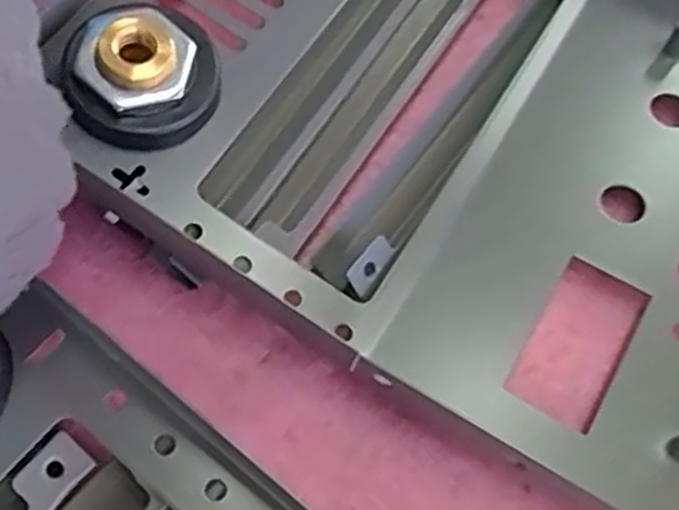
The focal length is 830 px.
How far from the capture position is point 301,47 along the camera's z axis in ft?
0.726

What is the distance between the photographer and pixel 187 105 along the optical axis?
200mm

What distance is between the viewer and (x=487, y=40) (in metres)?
0.243

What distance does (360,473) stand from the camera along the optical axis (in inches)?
7.52

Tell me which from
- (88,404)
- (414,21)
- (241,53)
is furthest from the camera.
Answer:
(414,21)

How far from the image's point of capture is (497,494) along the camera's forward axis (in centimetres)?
18.9

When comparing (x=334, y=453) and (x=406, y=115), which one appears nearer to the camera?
(x=334, y=453)

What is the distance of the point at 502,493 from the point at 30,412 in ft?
0.340

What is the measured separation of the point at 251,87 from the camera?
0.213 metres

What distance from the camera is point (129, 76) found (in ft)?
0.633

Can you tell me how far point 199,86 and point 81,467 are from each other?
0.302ft

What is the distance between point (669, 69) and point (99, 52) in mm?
155

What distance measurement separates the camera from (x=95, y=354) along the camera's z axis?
7.07 inches

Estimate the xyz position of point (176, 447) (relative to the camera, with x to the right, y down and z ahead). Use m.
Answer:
(-0.034, 0.040, 0.174)

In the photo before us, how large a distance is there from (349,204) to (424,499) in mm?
74

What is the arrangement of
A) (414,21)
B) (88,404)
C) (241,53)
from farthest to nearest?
1. (414,21)
2. (241,53)
3. (88,404)

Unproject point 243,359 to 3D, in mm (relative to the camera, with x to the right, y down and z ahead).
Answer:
(-23, 24, 197)

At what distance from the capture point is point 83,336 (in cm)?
18.0

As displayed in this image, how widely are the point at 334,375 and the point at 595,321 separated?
2.58 inches

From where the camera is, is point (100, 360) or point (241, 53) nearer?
point (100, 360)

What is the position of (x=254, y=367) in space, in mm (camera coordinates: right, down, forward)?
(-20, 26, 197)

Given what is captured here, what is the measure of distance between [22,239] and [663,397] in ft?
0.461
